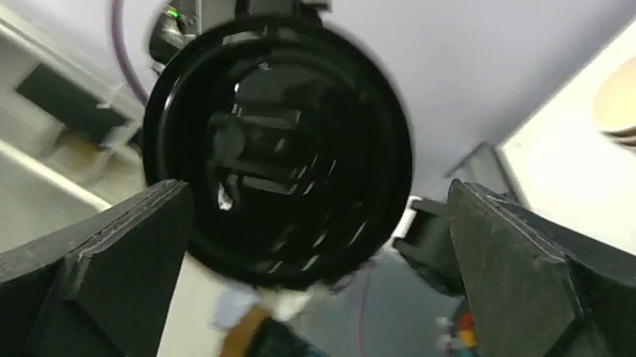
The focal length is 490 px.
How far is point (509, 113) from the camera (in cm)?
77.8
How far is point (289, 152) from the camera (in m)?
0.168
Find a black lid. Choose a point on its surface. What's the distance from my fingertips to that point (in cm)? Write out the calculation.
Where the fingertips would meet: pixel (311, 173), depth ≈ 14.9 cm
Black lid: pixel (281, 124), depth ≈ 16.9 cm
Ahead = object depth - fingertip depth = 16.9 - 14.9 = 2.0 cm
Right of the fingertips ≈ -1.1 cm
Down from the fingertips ≈ -1.4 cm
Distance = √(ahead² + right² + down²) = √(2.0² + (-1.1)² + (-1.4)²) = 2.7 cm
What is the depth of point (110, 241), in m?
0.095
